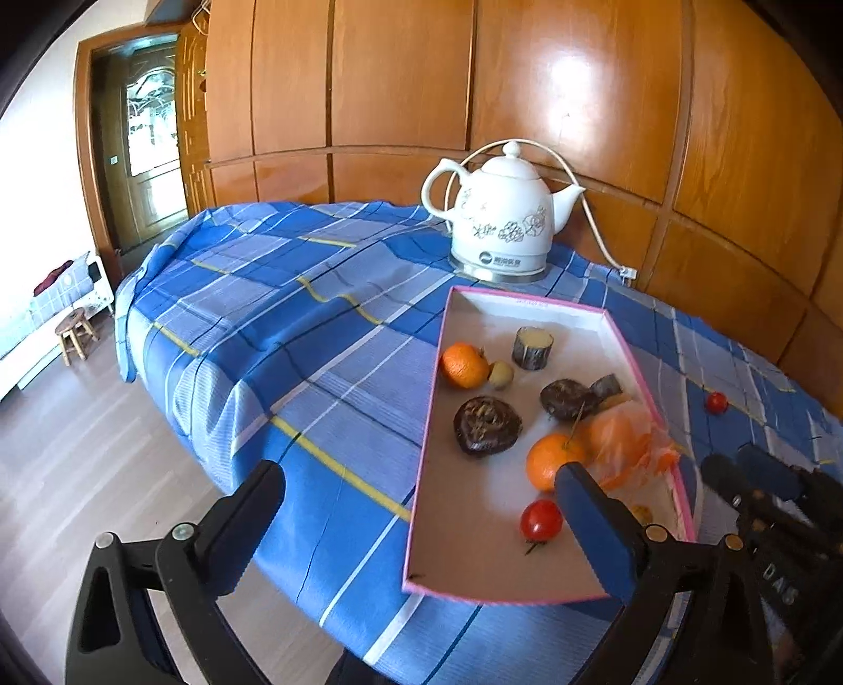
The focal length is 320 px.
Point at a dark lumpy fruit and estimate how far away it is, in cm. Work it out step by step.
Location: (487, 427)
Edges: (454, 433), (519, 416)
Size in the image = √((519 − 454)² + (433 − 416)²) = 67 px
Physical size ≈ 4.7 cm
Depth = focal length × physical size ÷ size in the image = 320 × 4.7 ÷ 67 = 22.4 cm
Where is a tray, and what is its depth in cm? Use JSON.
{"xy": [467, 548], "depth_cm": 17.0}
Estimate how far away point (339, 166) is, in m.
0.693
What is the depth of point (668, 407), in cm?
26.4
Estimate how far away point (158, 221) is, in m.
2.599
